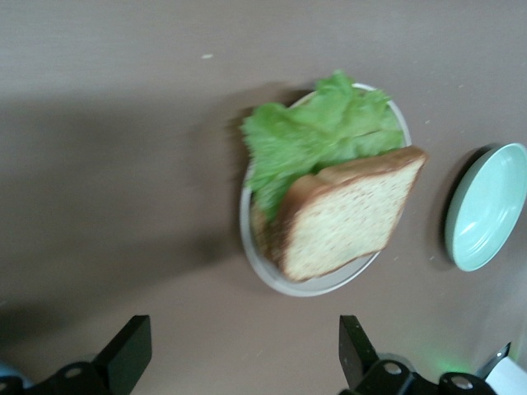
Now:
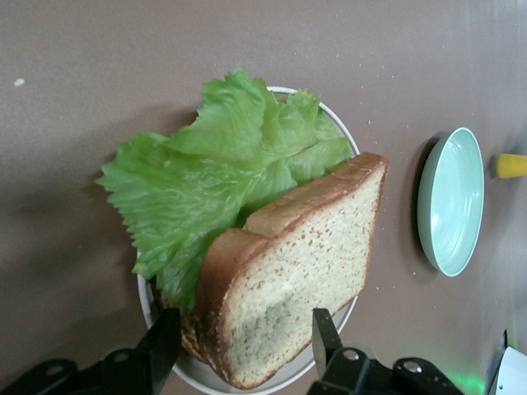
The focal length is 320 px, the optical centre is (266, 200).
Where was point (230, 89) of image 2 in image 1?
[330, 86]
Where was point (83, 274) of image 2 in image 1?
[209, 181]
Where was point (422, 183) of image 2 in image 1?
[461, 184]
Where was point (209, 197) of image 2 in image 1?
[299, 152]
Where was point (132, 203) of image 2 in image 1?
[255, 144]
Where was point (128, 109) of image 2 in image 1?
[258, 81]
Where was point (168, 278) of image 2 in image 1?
[262, 195]
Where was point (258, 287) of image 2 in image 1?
[316, 215]
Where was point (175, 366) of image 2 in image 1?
[250, 252]
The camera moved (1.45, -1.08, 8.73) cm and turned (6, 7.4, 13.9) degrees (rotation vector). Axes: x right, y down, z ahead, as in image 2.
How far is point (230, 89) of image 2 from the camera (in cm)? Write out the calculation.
Same point in image 1: (330, 86)
Lens distortion: small
Without the rotation = (330, 86) rotated by (-6, -7.4, -13.9) degrees = (263, 117)
Disparity in x = 263 − 230 = 33 px
Pixels from centre = 263 − 266 = -3 px
Depth = (focal length × move right − pixels from centre × move ahead) / disparity = (320 × 1.45 − (-3) × 8.73) / 33 = (464 − (-26.19)) / 33 = 490.19 / 33 = 14.9 cm
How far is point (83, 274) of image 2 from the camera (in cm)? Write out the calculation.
Same point in image 1: (209, 181)
Lens distortion: small
Without the rotation = (209, 181) rotated by (-6, -7.4, -13.9) degrees = (166, 234)
Disparity in x = 166 − 83 = 83 px
Pixels from centre = 166 − 266 = -100 px
Depth = (focal length × move right − pixels from centre × move ahead) / disparity = (320 × 1.45 − (-100) × 8.73) / 83 = (464 − (-873)) / 83 = 1337 / 83 = 16.1 cm
